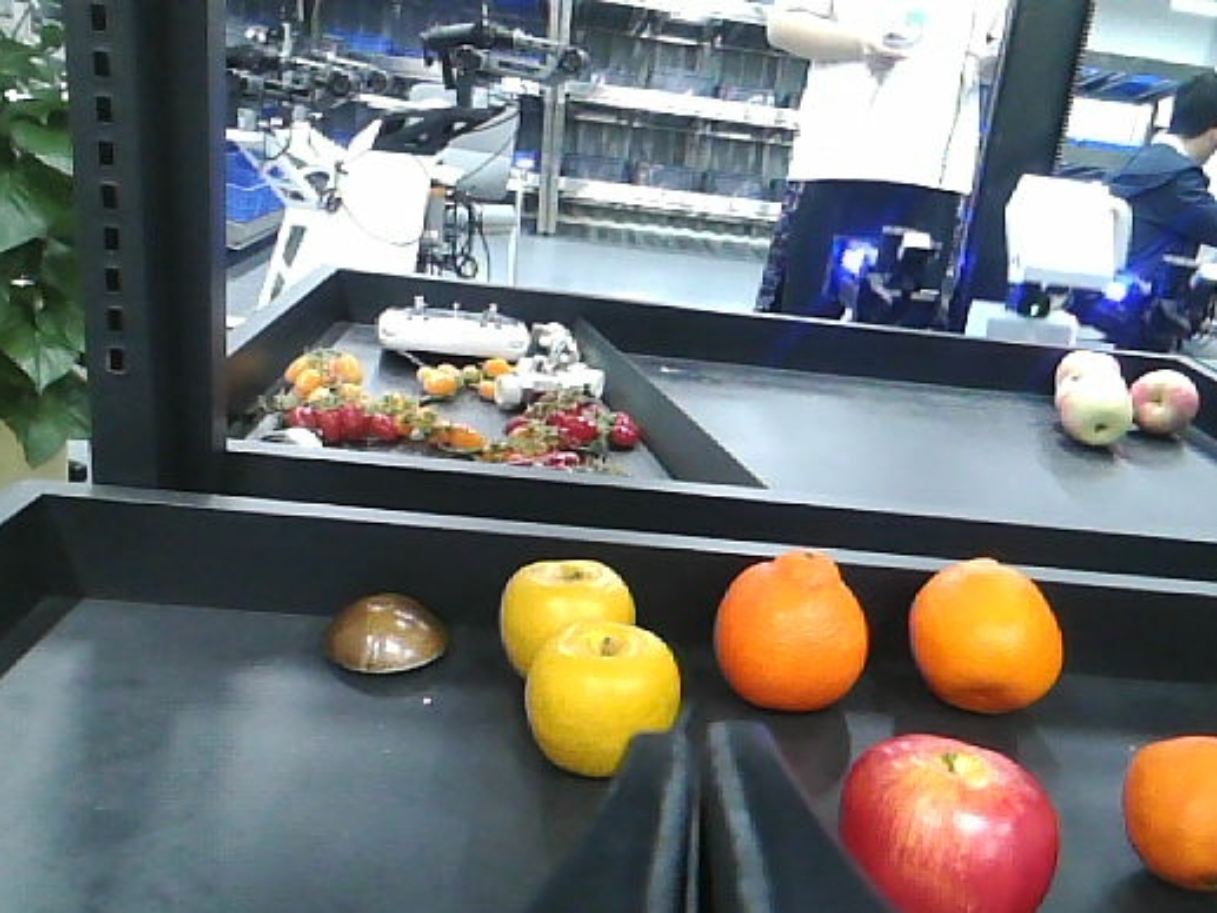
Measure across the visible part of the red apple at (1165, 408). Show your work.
Actual span ≈ 7.8 cm
Opposite edges: (1165, 370), (1165, 434)
Span in the image = 434 - 370 = 64 px
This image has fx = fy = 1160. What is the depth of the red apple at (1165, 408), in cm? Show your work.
Distance = focal length * actual span / span in the image = 1160 * 7.8 / 64 = 141.4 cm
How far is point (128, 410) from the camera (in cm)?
73.7
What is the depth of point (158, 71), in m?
0.688
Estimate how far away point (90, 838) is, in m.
0.514
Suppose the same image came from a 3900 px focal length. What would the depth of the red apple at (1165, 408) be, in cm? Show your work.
Distance = focal length * actual span / span in the image = 3900 * 7.8 / 64 = 475.3 cm
